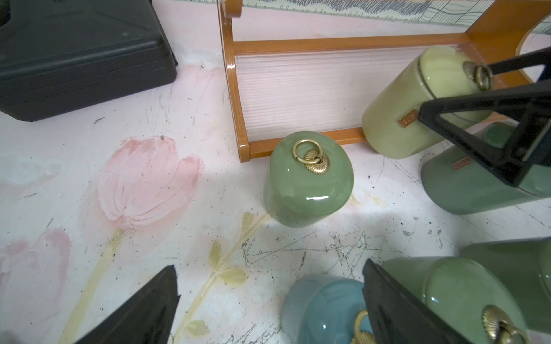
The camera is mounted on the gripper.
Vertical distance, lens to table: 8.8 inches
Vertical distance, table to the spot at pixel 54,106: 0.7 inches
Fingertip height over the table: 4.6 inches
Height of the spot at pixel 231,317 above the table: 0.0 inches
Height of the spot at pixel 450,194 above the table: 0.9 inches
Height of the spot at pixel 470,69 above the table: 5.0 inches
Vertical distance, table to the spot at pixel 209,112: 0.0 inches
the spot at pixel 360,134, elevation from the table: 0.9 inches
